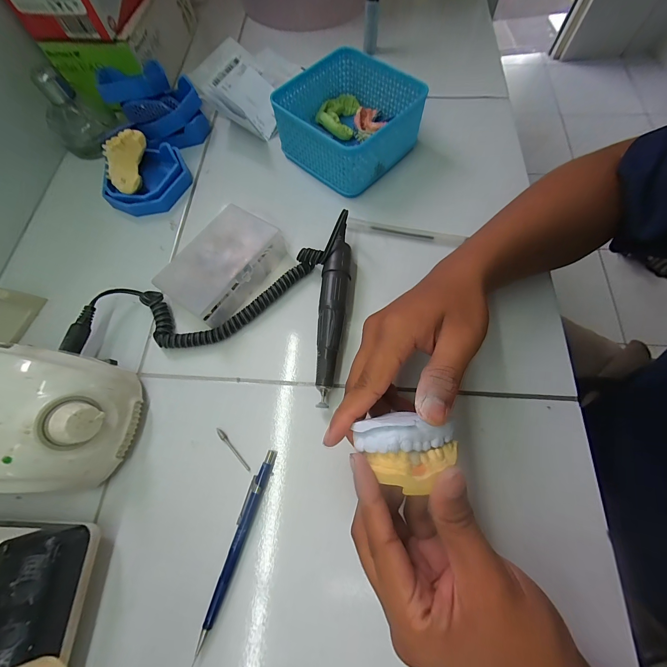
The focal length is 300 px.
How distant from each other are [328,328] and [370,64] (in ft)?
1.05

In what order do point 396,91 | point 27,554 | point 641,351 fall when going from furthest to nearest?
point 641,351, point 396,91, point 27,554

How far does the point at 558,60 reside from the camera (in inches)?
64.04

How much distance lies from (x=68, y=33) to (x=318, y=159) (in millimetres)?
315

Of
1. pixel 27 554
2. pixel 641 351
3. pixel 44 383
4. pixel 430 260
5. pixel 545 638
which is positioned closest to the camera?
pixel 545 638

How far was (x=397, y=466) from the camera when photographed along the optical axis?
16.9cm

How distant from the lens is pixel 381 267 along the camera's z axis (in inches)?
12.60

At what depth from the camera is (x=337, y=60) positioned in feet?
1.17

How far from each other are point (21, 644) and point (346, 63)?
0.58 m

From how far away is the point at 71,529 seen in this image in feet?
0.68

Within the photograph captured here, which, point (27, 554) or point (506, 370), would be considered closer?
point (27, 554)

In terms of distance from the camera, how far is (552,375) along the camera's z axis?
0.27 meters

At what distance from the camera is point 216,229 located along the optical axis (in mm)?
298

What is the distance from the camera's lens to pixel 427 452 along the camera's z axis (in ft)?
0.57

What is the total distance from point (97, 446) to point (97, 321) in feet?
0.44

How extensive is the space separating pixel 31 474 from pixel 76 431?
0.04 metres

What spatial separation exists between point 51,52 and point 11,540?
1.677 ft

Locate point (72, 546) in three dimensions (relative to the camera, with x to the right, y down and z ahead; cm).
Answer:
(-17.6, 14.4, 20.1)

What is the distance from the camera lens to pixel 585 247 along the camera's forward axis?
282 mm

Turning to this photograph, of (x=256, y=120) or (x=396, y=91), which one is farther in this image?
(x=256, y=120)

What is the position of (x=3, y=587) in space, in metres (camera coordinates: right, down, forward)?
(-0.193, 0.149, 0.175)

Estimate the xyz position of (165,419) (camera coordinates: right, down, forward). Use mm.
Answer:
(-156, 79, 276)

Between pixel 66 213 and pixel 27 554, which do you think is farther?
pixel 66 213
